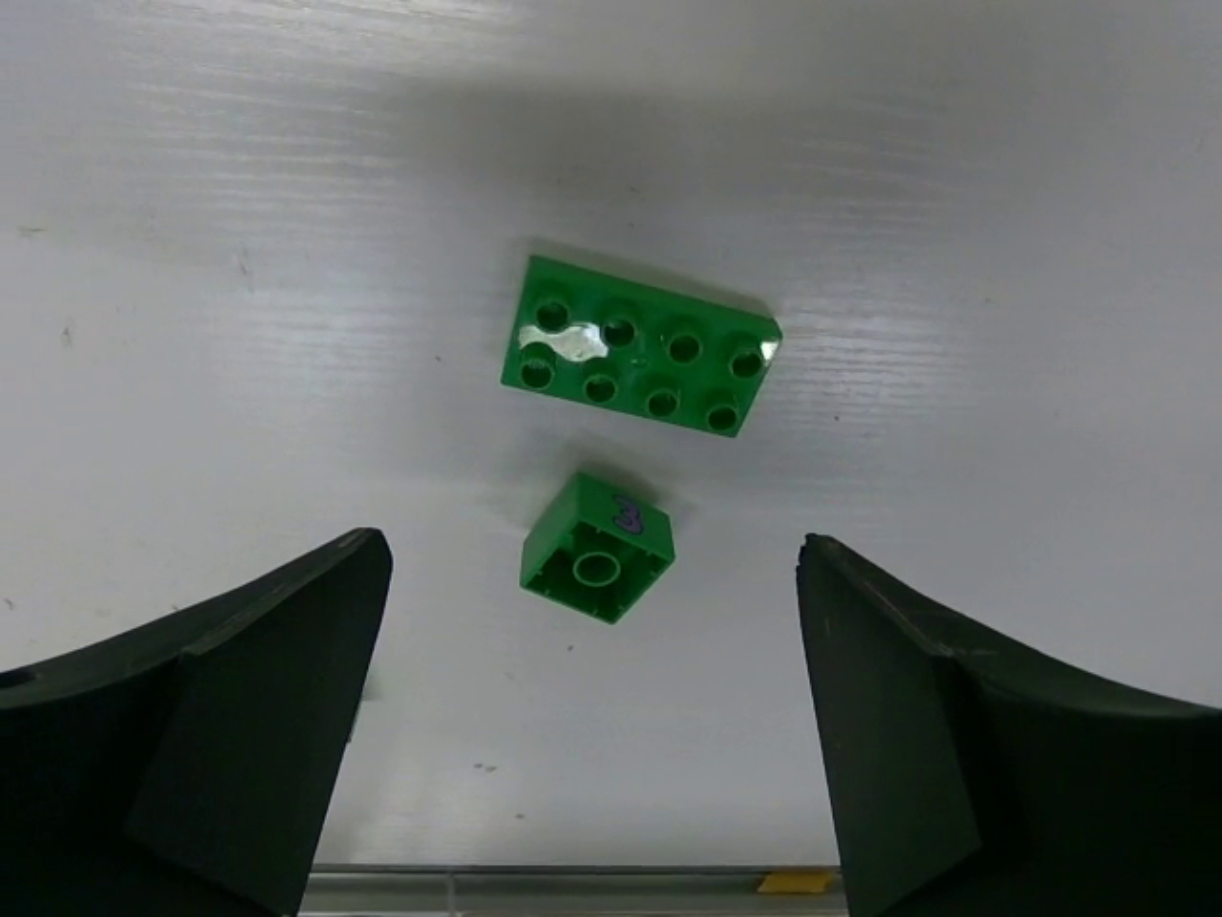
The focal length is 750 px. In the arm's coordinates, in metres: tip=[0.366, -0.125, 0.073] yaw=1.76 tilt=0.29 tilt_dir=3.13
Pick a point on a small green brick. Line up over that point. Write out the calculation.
Small green brick: pixel (600, 545)
Where the gripper would land: (576, 399)
Gap right in the picture ~ 0.005 m
Gap up in the picture ~ -0.036 m
Picture right, in the arm's axes = (cos(yaw), sin(yaw)) = (cos(1.76), sin(1.76)) = (-0.188, 0.982)
Picture up, in the arm's axes = (-sin(yaw), cos(yaw)) = (-0.982, -0.188)
Move = gap right * picture right + gap up * picture up = 0.005 * (-0.188, 0.982) + (-0.036) * (-0.982, -0.188) = (0.034, 0.012) m
New position = tip + move = (0.366, -0.125) + (0.034, 0.012) = (0.400, -0.113) m
Length of the move = sqrt(0.034**2 + 0.012**2) = 0.036 m
Lined up before moving (within 0.02 m)? 0.036 >= 0.02, so no
